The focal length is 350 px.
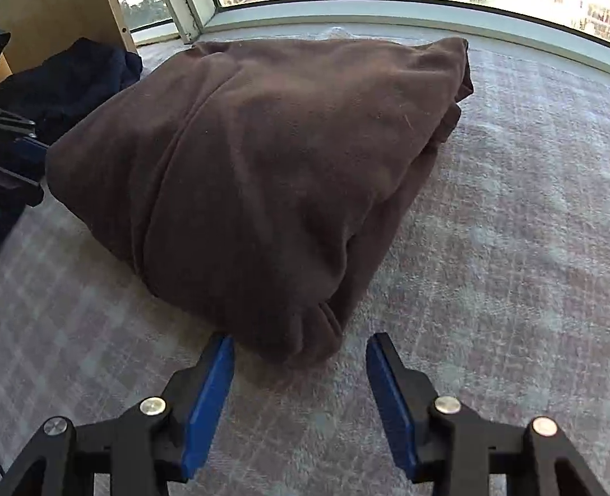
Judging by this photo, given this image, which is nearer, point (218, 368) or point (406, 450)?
point (406, 450)

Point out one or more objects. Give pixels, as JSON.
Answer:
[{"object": "window sill", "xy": [547, 36]}]

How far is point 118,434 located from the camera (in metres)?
0.062

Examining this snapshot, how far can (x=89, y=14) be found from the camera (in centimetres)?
34.6

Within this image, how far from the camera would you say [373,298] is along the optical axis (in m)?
0.177

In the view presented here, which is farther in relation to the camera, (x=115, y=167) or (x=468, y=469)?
(x=115, y=167)

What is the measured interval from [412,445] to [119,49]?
0.551 metres

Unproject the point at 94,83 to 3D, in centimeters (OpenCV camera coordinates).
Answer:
(-26.3, -20.7, 33.8)

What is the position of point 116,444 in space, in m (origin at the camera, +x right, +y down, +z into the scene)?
(-0.042, 0.044, 0.059)

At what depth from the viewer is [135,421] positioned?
6.8cm

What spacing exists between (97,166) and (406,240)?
0.188m

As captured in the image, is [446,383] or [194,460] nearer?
[194,460]

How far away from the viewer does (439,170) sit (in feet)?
0.711

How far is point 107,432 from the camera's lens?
0.068 m

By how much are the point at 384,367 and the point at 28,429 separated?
26.4 centimetres

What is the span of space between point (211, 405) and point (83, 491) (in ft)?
0.145

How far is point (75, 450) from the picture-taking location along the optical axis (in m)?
0.059

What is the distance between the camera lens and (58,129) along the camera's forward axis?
28.6 cm
